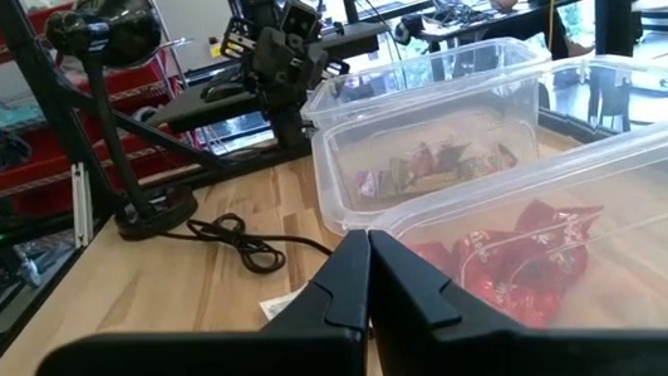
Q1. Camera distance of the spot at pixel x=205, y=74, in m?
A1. About 2.991 m.

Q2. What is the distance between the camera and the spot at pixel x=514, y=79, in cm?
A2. About 35.4 cm.

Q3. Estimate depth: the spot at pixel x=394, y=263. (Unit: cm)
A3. About 8.3 cm.

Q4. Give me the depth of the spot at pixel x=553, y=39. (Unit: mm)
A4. About 3226 mm.

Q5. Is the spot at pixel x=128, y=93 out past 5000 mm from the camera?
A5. No.

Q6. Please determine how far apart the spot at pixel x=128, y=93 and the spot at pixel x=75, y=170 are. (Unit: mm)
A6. About 1720 mm.

